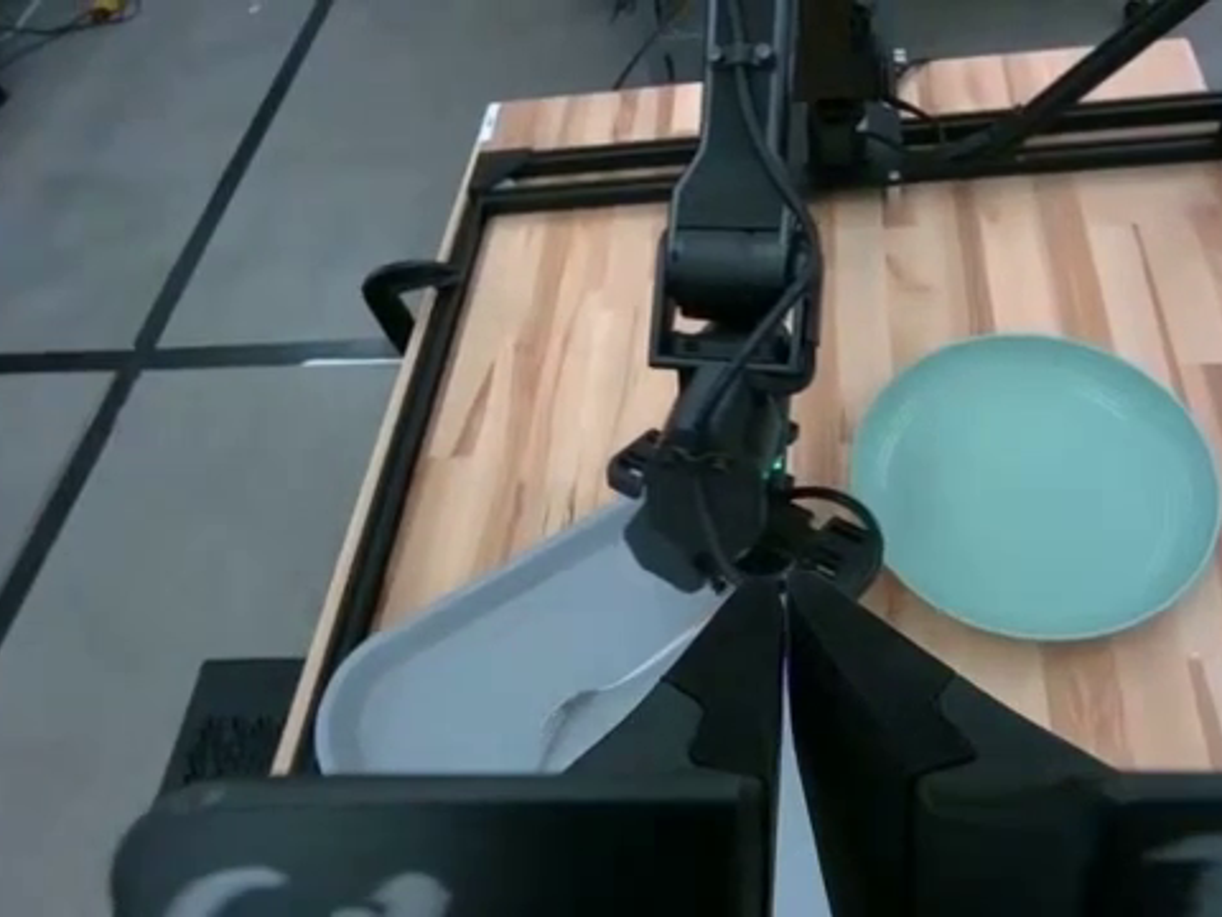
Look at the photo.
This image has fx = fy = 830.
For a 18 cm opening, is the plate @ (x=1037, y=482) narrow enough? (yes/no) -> No
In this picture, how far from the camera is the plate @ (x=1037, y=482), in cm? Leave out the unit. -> 60.7
